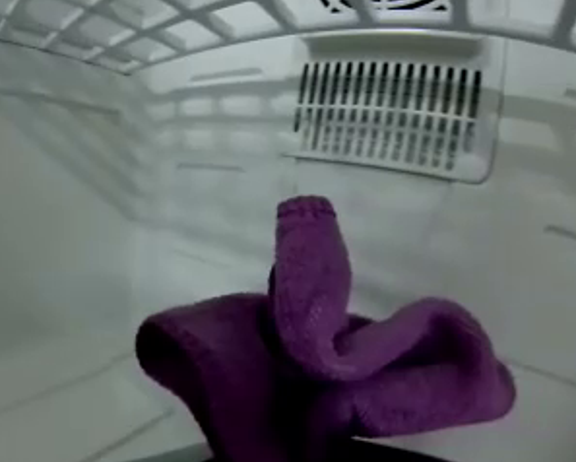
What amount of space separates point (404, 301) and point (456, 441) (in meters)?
0.084

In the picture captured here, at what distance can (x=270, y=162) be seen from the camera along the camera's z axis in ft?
0.521

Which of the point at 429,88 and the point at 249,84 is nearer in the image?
the point at 429,88

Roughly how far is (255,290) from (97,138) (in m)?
0.151

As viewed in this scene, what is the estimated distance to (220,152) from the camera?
17.6 centimetres

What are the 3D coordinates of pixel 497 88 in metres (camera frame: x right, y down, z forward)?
(0.085, -0.063, 0.105)

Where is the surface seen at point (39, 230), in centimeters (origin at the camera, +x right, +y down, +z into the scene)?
(-15.7, -0.8, 15.7)

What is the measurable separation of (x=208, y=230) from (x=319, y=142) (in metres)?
0.084

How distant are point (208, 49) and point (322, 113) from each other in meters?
0.073

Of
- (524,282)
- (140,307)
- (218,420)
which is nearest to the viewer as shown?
(218,420)

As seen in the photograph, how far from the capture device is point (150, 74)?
203 millimetres

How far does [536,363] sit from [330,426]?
0.314 ft

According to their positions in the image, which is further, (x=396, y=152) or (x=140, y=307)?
(x=140, y=307)

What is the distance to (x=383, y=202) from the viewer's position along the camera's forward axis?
0.129 m

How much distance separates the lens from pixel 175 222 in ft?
0.637

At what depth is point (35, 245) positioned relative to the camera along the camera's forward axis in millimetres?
155

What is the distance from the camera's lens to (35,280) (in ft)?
0.509

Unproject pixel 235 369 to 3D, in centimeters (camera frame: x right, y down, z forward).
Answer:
(-1.5, 3.8, 7.4)

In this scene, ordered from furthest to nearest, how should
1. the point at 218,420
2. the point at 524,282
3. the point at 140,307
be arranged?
the point at 140,307
the point at 524,282
the point at 218,420

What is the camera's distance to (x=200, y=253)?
0.599 ft

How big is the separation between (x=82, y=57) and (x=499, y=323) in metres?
0.272

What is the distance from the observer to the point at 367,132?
13.3cm

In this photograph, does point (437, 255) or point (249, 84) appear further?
point (249, 84)
